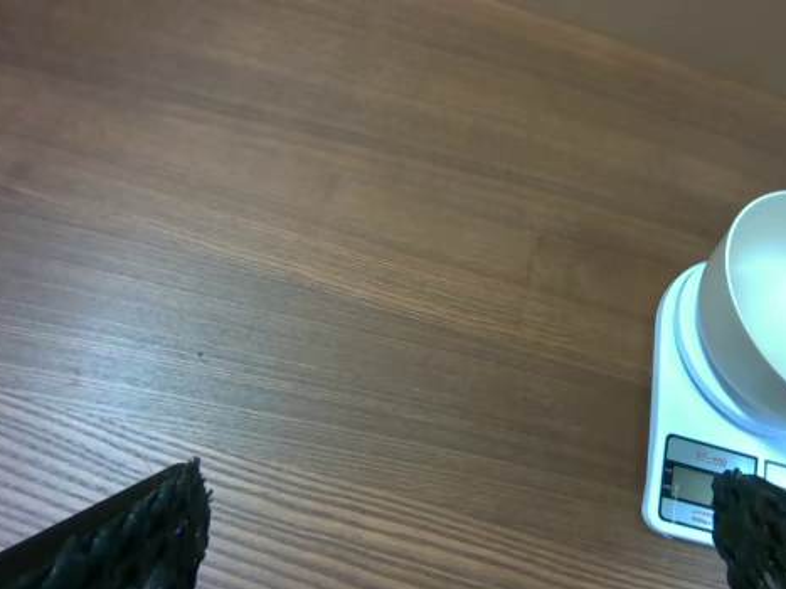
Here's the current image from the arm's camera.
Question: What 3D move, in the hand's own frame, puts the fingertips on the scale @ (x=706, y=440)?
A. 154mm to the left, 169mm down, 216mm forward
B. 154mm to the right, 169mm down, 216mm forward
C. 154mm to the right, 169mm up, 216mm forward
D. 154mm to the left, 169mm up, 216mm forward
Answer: B. 154mm to the right, 169mm down, 216mm forward

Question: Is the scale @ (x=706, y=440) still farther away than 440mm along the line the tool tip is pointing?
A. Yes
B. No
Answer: B. No

